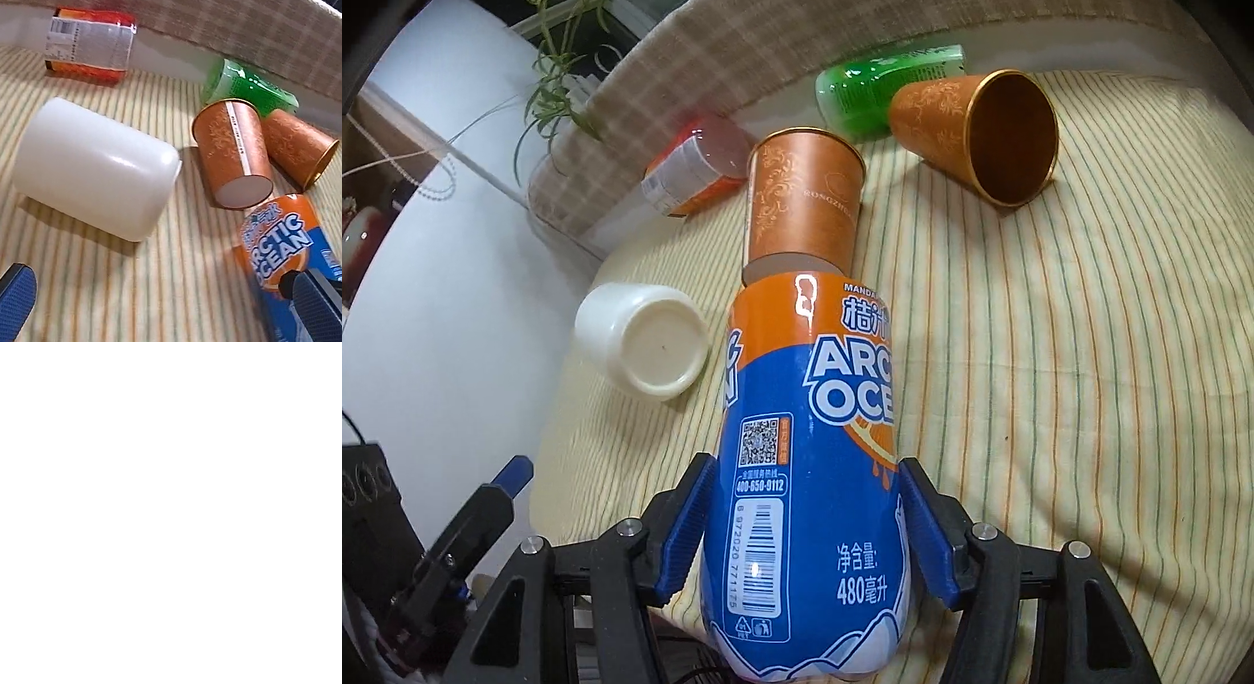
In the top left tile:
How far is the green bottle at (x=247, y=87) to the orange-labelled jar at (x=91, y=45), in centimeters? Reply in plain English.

The 3D distance between the green bottle at (x=247, y=87) and the orange-labelled jar at (x=91, y=45) comes to 19.8 cm.

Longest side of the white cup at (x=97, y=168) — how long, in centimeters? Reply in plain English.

At its longest, the white cup at (x=97, y=168) measures roughly 10.0 cm.

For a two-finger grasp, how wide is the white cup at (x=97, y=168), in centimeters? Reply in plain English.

Edge to edge, the white cup at (x=97, y=168) spans 6.9 cm.

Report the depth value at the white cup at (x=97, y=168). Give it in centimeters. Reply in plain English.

Seen from the camera, the white cup at (x=97, y=168) lies at a depth of 18.4 cm.

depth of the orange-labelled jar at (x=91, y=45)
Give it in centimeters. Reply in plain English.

The photo places the orange-labelled jar at (x=91, y=45) at a depth of 31.5 cm.

